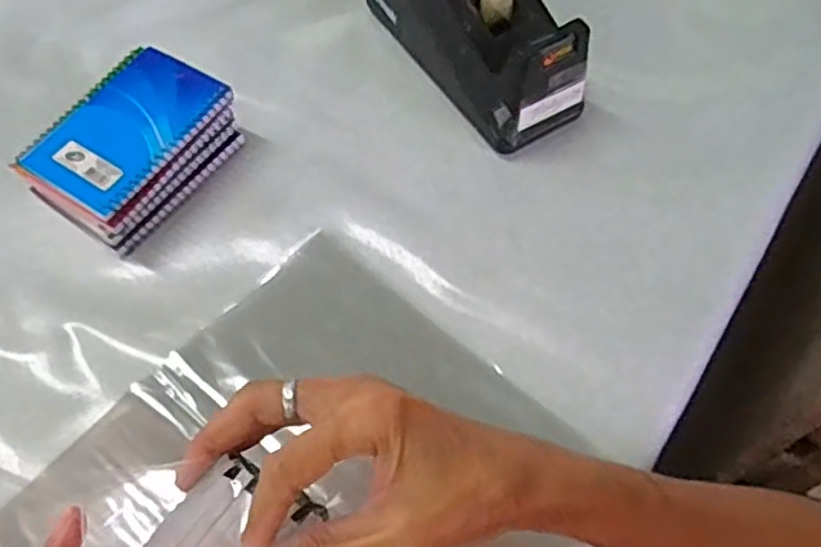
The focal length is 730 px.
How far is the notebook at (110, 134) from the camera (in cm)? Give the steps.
Edges: (60, 193), (191, 66)
True size ≈ 12.8 cm
Size in pixels = √((191 − 60)² + (193 − 66)²) = 182 px
Distance from the camera = focal length × true size ÷ size in pixels = 730 × 12.8 ÷ 182 = 51.3 cm
